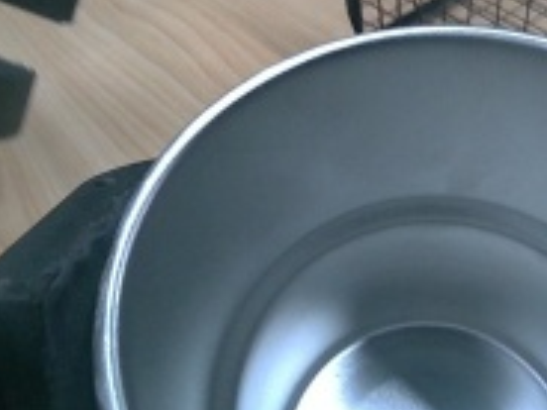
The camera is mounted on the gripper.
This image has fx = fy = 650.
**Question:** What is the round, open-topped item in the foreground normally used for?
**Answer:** Holding things, such as food or drink.

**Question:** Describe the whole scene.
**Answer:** The camera looks down into a shiny, round metal container with a bright rim and stepped rings inside. Beneath it is a surface with a light wood grain. Dark parts show at the left edge, and a piece of dark mesh is partly visible at the top right.

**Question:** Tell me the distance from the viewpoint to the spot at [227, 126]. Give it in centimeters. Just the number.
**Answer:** 8.0

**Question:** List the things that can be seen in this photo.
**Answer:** A round metal container, a wood-grain surface, some dark parts at the left and a piece of dark mesh.

